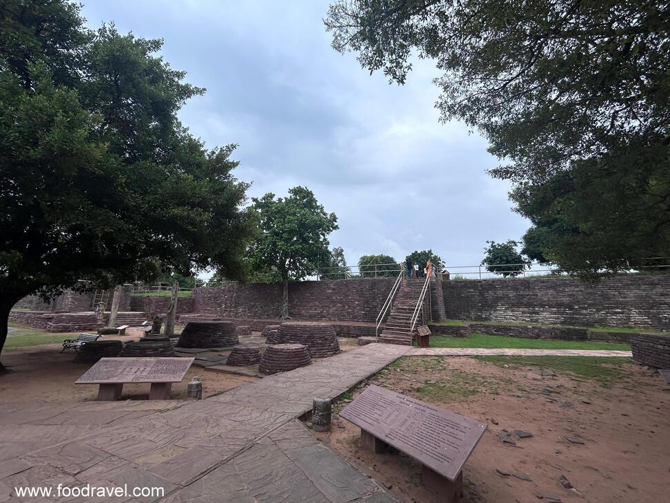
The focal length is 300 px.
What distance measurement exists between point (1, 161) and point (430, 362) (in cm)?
1000

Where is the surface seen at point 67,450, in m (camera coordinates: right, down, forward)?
(-2.77, 2.06, 3.05)

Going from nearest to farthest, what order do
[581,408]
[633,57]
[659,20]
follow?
1. [659,20]
2. [633,57]
3. [581,408]

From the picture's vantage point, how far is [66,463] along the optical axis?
280cm

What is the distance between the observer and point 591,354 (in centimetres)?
956

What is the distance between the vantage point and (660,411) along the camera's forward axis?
4.95 meters

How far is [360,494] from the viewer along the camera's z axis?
7.85ft

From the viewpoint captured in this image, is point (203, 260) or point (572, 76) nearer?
point (572, 76)

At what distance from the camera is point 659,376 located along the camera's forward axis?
7087 mm

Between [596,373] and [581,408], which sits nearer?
[581,408]

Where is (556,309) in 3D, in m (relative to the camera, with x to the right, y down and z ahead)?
(11.05, 2.91, 14.81)

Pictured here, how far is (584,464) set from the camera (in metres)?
3.25

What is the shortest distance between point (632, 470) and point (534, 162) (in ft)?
17.3

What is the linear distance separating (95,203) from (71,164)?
1449 millimetres

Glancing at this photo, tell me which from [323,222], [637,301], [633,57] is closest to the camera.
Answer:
[633,57]

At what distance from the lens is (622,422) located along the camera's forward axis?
176 inches

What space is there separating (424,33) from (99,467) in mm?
6927

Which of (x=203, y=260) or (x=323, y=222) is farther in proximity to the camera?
(x=323, y=222)

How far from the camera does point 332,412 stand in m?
4.50

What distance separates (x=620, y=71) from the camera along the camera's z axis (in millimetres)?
3653

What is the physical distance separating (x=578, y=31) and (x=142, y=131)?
8713 millimetres

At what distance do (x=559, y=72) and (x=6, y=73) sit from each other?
9374 millimetres

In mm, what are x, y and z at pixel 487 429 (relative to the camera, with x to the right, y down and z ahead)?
(2108, 2461, 4094)
